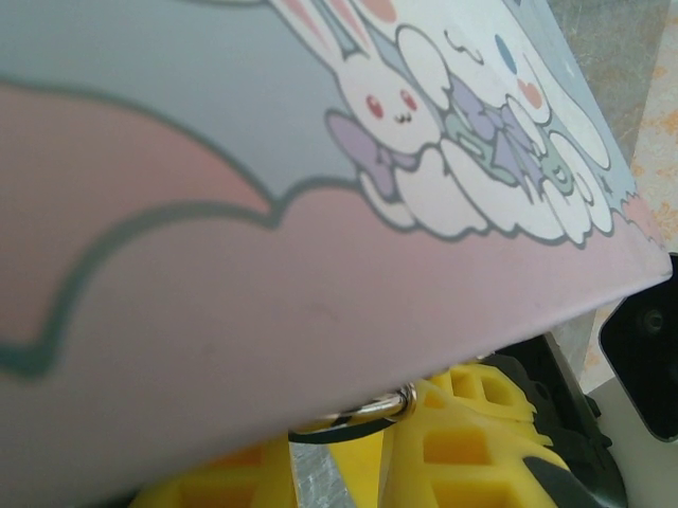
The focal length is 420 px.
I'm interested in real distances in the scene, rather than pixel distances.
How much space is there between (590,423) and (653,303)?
5.1 centimetres

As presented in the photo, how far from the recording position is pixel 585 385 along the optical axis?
0.619m

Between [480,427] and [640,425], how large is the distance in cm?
10.3

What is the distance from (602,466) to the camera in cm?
13.6

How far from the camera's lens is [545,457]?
2.47 inches

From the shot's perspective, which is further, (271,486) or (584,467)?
(584,467)

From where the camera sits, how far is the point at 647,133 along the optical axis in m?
0.593

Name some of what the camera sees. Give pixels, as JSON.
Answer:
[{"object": "blurred tin box", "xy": [265, 265]}]

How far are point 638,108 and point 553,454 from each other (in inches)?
23.78

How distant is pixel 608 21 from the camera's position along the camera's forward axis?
39.0cm

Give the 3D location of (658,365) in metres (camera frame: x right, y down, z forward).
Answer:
(0.096, 0.033, 0.122)

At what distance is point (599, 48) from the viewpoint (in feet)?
1.271

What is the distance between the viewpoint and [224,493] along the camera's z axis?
0.194 ft

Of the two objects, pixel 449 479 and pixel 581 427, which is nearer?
pixel 449 479

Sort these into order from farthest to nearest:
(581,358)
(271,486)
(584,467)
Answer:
(581,358)
(584,467)
(271,486)

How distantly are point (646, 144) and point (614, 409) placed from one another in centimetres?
60.5

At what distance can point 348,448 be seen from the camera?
120 mm

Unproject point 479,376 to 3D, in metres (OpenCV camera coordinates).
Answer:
(0.048, 0.040, 0.138)
